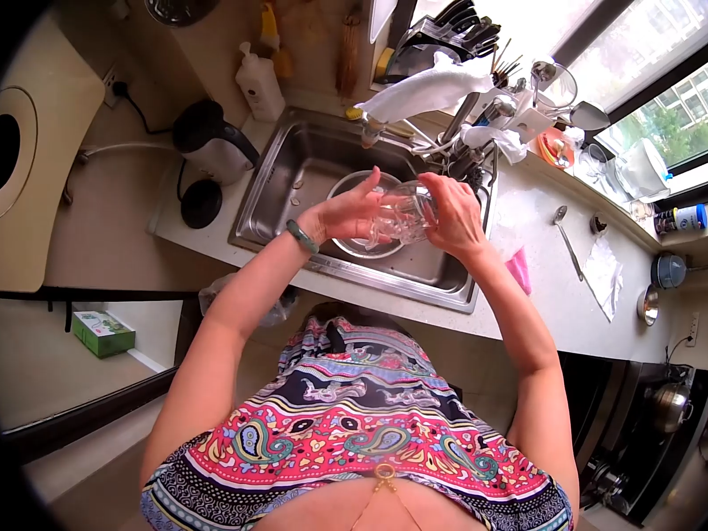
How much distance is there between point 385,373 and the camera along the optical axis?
15.38 inches

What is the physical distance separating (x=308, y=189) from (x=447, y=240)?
68.7 cm

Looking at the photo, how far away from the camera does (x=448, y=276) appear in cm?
87.1

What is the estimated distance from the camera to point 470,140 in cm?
49.6

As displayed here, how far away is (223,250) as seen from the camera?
2.219ft

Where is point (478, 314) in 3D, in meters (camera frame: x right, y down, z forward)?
(0.329, 0.134, 0.669)

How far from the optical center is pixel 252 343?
5.188 ft

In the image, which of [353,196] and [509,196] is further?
[509,196]

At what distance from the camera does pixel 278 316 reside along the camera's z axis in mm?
657

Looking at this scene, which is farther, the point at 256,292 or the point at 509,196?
the point at 509,196

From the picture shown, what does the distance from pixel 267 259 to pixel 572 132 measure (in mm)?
916

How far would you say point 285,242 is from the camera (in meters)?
0.385

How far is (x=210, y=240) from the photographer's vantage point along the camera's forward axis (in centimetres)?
67.3

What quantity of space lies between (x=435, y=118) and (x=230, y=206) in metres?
0.640

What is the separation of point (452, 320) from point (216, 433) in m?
0.612

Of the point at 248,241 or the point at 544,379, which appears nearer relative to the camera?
the point at 544,379

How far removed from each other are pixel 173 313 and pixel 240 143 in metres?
1.284

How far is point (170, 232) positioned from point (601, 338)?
1.507 meters

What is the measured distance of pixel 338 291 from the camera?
2.209 feet

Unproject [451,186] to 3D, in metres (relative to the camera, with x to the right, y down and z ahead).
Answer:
(0.133, -0.109, 0.349)

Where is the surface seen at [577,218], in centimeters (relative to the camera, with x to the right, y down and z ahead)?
(78.9, -16.2, 71.9)
